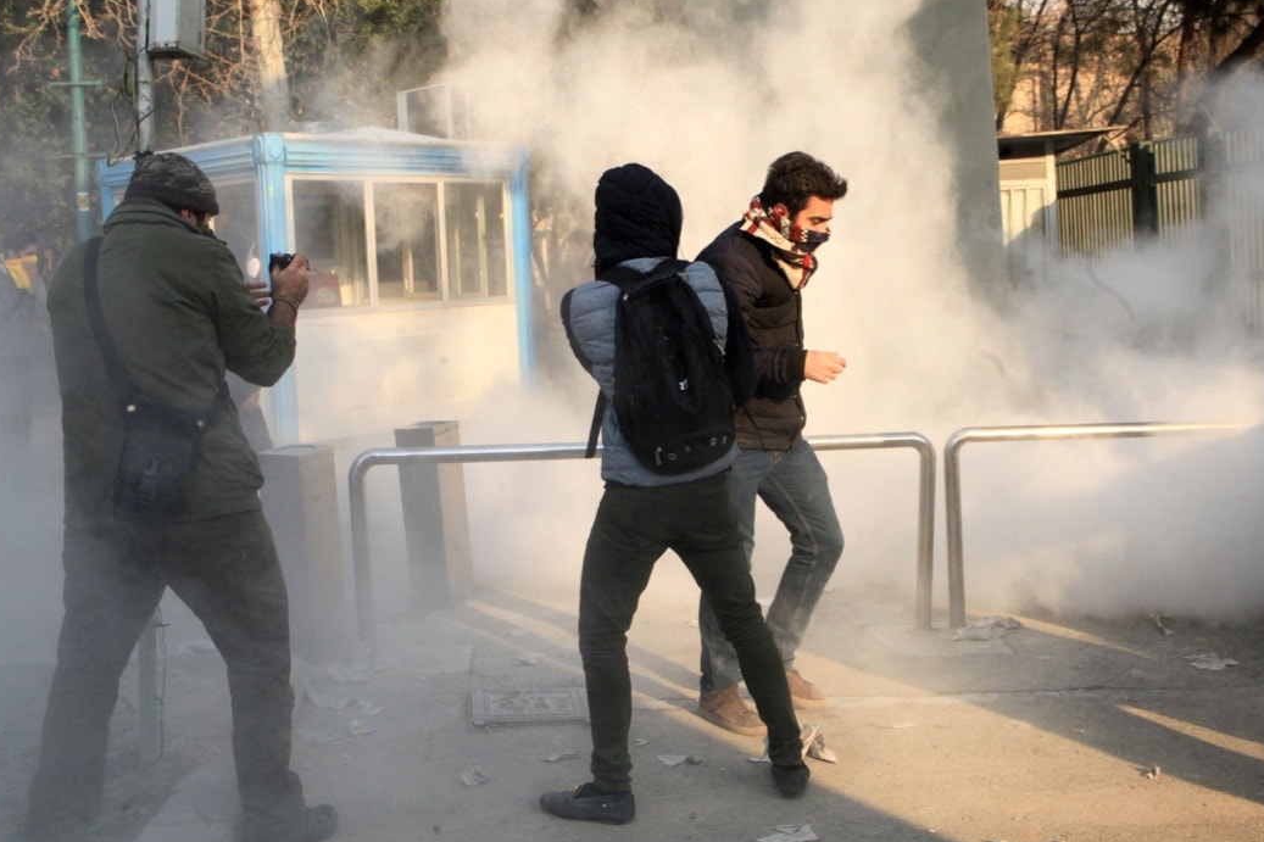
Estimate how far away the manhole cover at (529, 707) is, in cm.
392.2
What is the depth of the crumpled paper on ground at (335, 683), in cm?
415.6
